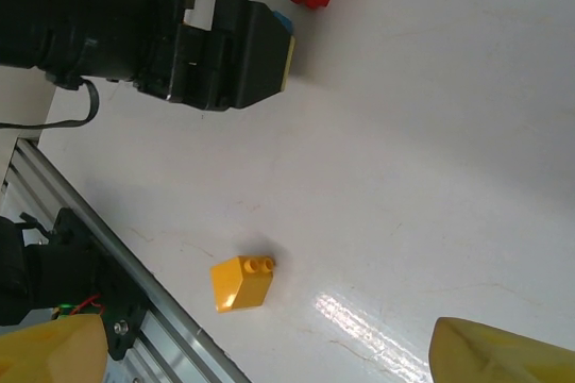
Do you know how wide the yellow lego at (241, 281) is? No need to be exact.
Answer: 4 centimeters.
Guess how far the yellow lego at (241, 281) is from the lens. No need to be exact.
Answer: 27 centimeters.
